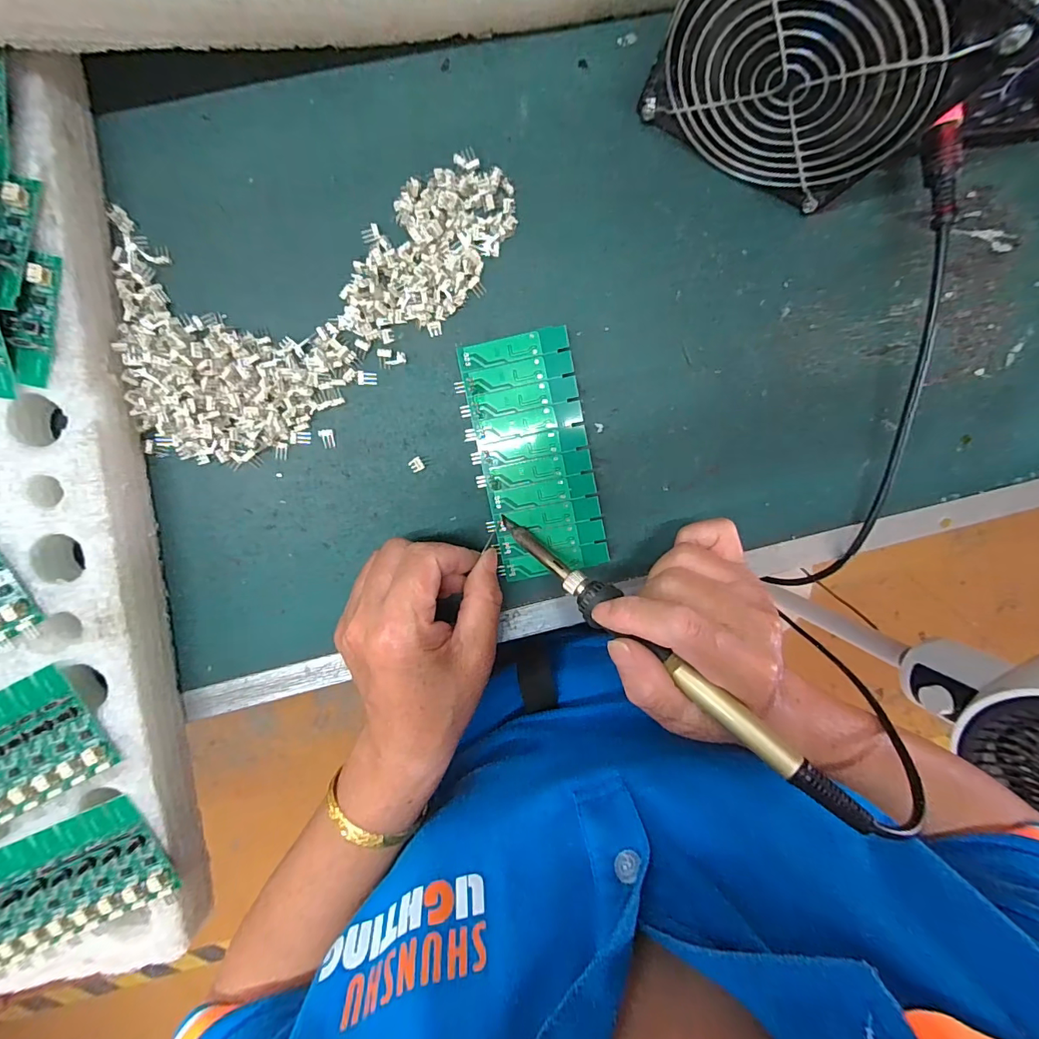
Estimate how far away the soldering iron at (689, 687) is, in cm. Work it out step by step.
Opposite edges: (507, 519), (865, 833)
True size parallel to the image plane ≈ 23.1 cm
Apparent size = √((865 − 507)² + (833 − 519)²) = 476 px
Focal length ≈ 470 px
Depth = focal length × true size ÷ apparent size = 470 × 23.1 ÷ 476 = 22.8 cm
